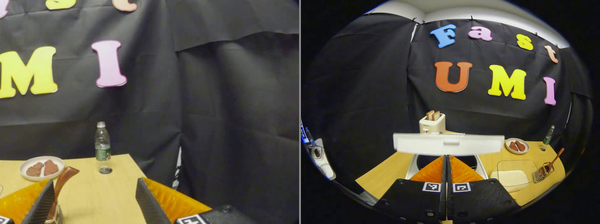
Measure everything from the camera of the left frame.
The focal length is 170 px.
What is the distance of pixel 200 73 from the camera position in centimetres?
88.5

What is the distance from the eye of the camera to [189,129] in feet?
3.247

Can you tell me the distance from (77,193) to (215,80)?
0.840m

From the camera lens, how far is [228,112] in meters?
0.759

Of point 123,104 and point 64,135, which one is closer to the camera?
point 64,135

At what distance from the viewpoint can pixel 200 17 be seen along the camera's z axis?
0.796 metres

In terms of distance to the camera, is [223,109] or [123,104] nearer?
[223,109]

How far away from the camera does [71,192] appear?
454 mm

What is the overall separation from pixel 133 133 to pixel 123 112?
15.7 centimetres

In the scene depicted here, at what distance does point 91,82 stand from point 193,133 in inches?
26.57

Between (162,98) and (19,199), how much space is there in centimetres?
95.7

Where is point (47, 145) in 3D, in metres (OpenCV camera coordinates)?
(-0.546, 0.210, 0.753)

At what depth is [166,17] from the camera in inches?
38.88

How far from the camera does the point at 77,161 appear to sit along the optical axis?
704mm

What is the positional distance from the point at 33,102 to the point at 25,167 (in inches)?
15.46

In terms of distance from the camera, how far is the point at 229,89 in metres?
0.744

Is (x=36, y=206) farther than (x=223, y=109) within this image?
No

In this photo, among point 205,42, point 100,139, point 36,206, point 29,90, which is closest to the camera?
point 36,206

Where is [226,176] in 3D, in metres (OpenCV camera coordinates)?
(0.436, 0.357, 0.746)

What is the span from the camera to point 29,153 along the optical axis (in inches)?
27.53

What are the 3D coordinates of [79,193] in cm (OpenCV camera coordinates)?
(-21.5, 31.5, 45.5)

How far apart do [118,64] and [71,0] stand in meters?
0.615

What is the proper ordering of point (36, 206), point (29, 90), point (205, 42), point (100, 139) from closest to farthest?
point (36, 206) → point (100, 139) → point (29, 90) → point (205, 42)
